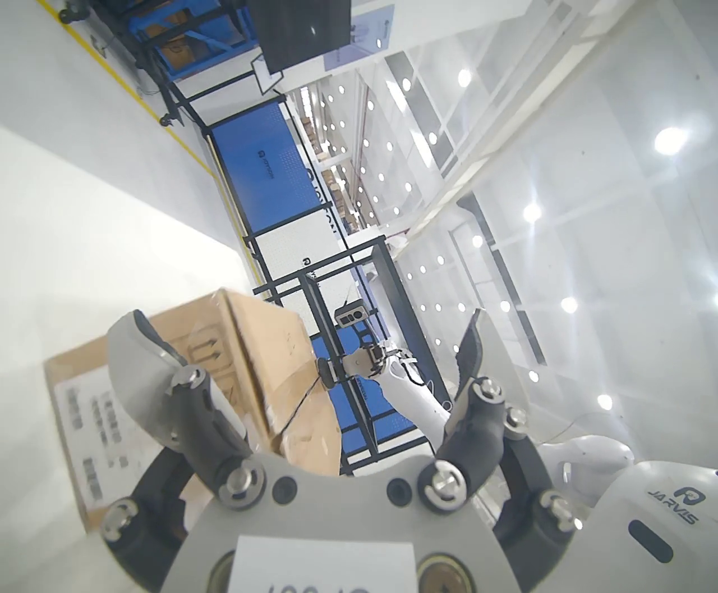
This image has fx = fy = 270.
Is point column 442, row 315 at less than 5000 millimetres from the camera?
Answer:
no
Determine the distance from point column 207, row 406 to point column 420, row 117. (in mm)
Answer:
6158
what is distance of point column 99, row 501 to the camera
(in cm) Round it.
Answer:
18
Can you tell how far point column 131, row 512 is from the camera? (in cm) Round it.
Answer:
7
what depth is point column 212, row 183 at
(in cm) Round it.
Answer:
294
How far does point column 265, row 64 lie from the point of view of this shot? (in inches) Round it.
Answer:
93
